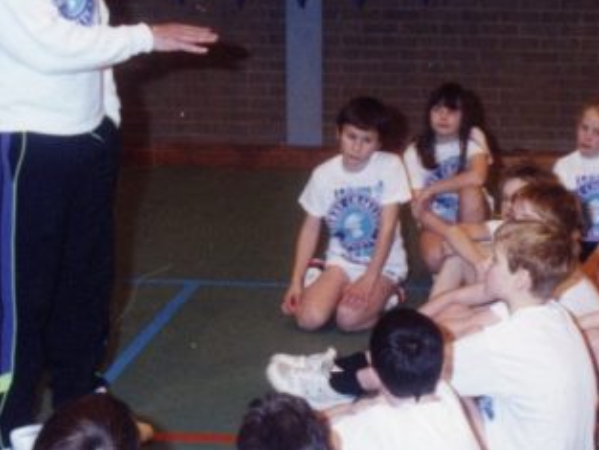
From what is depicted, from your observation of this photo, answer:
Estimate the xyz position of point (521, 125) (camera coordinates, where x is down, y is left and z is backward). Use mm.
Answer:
(-737, -1643, -9220)

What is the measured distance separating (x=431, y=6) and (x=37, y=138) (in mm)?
5879

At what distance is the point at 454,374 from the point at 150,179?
5.81 meters

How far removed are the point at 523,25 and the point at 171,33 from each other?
576 cm

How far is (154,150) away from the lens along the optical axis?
970 centimetres

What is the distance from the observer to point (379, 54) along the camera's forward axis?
938 centimetres

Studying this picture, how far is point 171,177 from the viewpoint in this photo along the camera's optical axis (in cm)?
914

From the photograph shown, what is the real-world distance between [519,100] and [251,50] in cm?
205

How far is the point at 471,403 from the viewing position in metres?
3.77

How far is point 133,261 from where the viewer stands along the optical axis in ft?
22.0

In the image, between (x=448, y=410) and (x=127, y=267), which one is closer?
(x=448, y=410)

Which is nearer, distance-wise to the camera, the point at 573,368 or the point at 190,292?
the point at 573,368

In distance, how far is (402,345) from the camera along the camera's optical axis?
2948 millimetres

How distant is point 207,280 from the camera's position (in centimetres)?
633

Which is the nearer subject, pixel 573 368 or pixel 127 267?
pixel 573 368

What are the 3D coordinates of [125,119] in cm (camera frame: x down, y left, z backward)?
(-80, 129, -973)

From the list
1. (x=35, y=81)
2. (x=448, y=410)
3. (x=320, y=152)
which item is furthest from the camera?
(x=320, y=152)

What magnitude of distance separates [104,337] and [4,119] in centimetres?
81

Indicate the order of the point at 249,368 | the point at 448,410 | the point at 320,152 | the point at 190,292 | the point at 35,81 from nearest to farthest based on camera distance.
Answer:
the point at 448,410 < the point at 35,81 < the point at 249,368 < the point at 190,292 < the point at 320,152

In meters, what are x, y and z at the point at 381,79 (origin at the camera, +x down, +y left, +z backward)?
(-1.09, -0.61, -9.40)

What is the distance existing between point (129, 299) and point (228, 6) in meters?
4.04

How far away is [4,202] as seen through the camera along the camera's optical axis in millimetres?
3768

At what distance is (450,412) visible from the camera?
306cm
